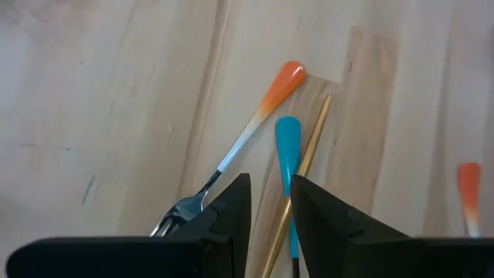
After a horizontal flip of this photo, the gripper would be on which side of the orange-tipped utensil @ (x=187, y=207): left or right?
left
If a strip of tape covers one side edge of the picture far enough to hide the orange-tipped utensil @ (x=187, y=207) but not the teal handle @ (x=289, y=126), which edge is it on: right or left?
left
